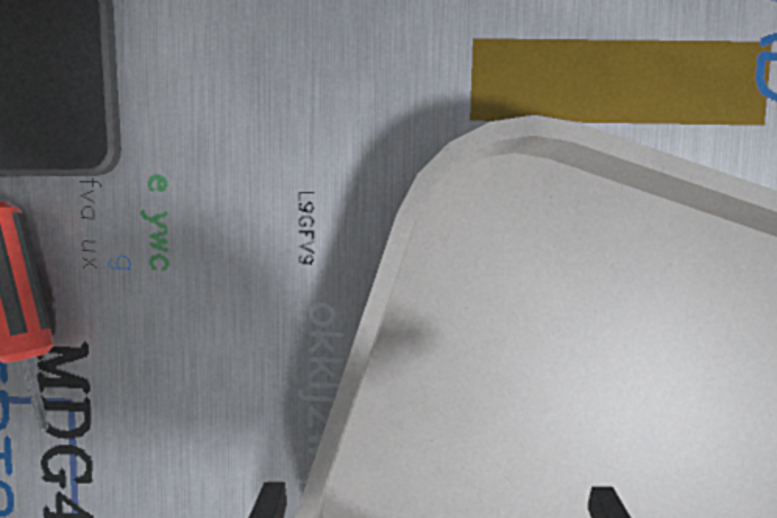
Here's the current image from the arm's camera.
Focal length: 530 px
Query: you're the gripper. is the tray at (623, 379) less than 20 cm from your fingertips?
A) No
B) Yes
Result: B
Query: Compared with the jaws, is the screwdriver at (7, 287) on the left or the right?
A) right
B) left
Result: B
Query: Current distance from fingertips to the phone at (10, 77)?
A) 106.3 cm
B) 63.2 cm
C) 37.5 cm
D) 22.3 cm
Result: D
